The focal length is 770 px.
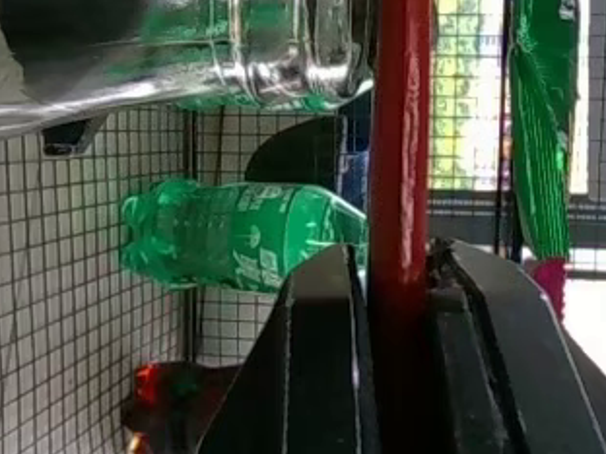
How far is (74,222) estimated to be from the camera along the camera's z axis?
0.367 meters

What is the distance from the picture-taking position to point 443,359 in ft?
0.229

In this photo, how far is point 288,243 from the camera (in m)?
0.385

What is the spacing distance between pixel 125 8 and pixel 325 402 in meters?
0.078

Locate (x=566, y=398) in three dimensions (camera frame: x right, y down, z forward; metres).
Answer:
(0.022, 0.014, 0.065)

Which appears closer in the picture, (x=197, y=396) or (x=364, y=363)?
(x=364, y=363)

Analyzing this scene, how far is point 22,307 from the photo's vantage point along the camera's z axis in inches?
12.77

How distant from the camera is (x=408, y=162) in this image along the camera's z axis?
0.078 meters

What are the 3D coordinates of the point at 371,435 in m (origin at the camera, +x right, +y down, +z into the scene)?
(0.006, 0.017, 0.063)

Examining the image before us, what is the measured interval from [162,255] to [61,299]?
0.066m

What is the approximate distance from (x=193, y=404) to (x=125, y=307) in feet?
0.213

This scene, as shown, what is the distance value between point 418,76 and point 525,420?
0.037 meters

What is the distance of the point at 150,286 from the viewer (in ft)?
1.481

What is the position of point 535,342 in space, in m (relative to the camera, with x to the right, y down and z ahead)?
(0.021, 0.010, 0.070)

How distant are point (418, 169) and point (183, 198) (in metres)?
0.347

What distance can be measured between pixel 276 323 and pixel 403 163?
0.021 m

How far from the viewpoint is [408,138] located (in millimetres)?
78

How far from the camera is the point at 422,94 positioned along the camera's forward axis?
0.080m

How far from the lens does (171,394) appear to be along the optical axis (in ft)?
1.403
